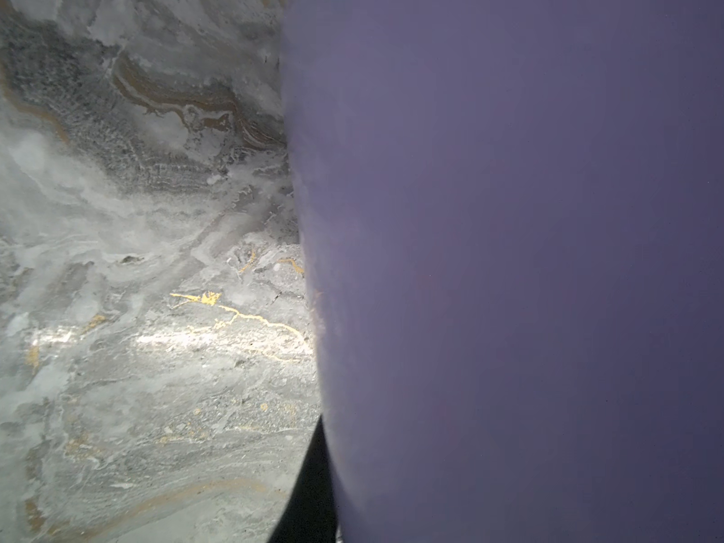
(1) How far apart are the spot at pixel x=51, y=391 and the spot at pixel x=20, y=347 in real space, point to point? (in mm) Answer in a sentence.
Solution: The spot at pixel x=51, y=391 and the spot at pixel x=20, y=347 sit about 25 mm from each other.
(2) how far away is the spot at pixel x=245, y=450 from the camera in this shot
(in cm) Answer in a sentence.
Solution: The distance from the camera to the spot at pixel x=245, y=450 is 22.0 cm.
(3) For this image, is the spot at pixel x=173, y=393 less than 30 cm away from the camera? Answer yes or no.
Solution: Yes.
